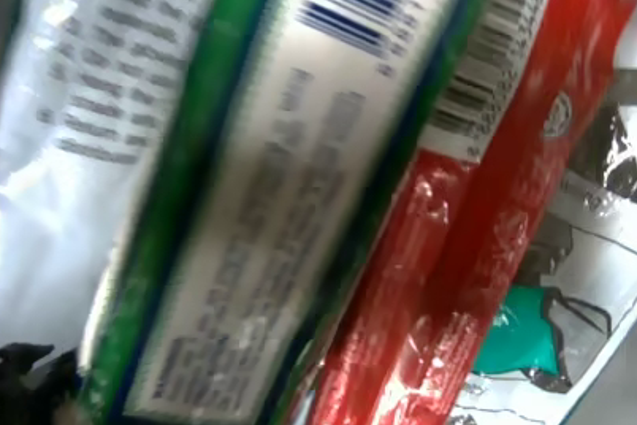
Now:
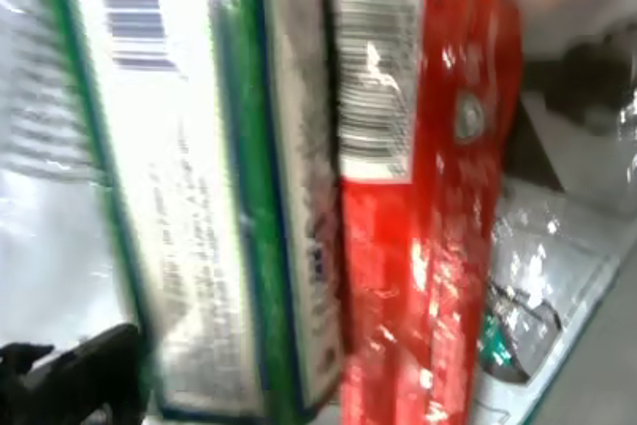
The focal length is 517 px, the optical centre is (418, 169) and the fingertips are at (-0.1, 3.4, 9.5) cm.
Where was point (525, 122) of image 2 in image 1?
[619, 129]
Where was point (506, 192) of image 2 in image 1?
[585, 201]
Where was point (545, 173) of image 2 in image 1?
[628, 183]
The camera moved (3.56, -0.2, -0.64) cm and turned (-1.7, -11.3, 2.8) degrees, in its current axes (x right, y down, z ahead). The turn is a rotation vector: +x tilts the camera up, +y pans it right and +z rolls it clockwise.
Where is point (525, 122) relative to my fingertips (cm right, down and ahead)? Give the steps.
Match in image 1: (619, 129)
Lens distortion: small
With the camera's turn undone = (619, 129) rotated by (1.7, 11.3, -2.8) degrees = (746, 95)
Parallax in x = 746 − 525 = 221 px
Pixels from centre = 746 − 418 = 328 px
Depth = (focal length × move right − pixels from centre × move ahead) ÷ parallax = (517 × 3.56 − 328 × (-0.64)) ÷ 221 = (1840.52 − (-209.92)) ÷ 221 = 2050.44 ÷ 221 = 9.3 cm
Right of the camera = (x − centre x) × depth ÷ focal length = (525 − 418) × 9.3 ÷ 517 = 1.9 cm
Down from the camera = (y − centre y) × depth ÷ focal length = (122 − 169) × 9.3 ÷ 517 = -0.8 cm
From the fingertips = (right, down, depth) − fingertips = (1.9, -0.8, 9.3) − (-0.1, 3.4, 9.5) = (2.0, -4.2, -0.2) cm
Is that point where the fingertips would close? no
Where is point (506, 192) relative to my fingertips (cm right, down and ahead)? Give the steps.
Match in image 1: (585, 201)
Lens distortion: small
With the camera's turn undone = (585, 201) rotated by (1.7, 11.3, -2.8) degrees = (708, 176)
Parallax in x = 708 − 506 = 202 px
Pixels from centre = 708 − 418 = 290 px
Depth = (focal length × move right − pixels from centre × move ahead) ÷ parallax = (517 × 3.56 − 290 × (-0.64)) ÷ 202 = (1840.52 − (-185.6)) ÷ 202 = 2026.12 ÷ 202 = 10.0 cm
Right of the camera = (x − centre x) × depth ÷ focal length = (506 − 418) × 10.0 ÷ 517 = 1.7 cm
Down from the camera = (y − centre y) × depth ÷ focal length = (192 − 169) × 10.0 ÷ 517 = 0.4 cm
From the fingertips = (right, down, depth) − fingertips = (1.7, 0.4, 10.0) − (-0.1, 3.4, 9.5) = (1.8, -3.0, 0.5) cm
Is that point where the fingertips would close? no
